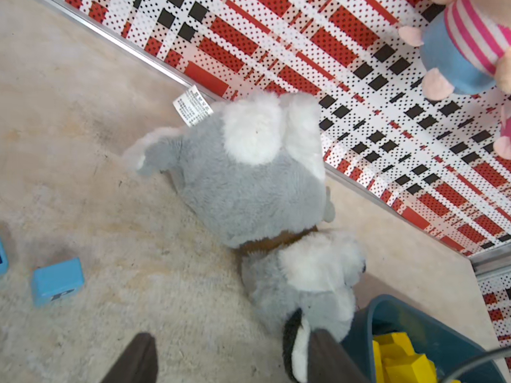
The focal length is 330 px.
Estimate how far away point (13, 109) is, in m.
0.296
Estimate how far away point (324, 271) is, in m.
0.278
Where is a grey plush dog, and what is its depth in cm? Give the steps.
Location: (243, 163)
Edge pixels: (209, 116), (354, 305)
Span in the image = sqrt((354 - 209)^2 + (305 - 116)^2) = 238 px
Actual span: about 20.2 cm
Depth = focal length * actual span / span in the image = 330 * 20.2 / 238 = 28.0 cm
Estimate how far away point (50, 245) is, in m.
0.258
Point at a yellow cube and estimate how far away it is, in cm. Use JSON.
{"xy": [411, 374], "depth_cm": 30.4}
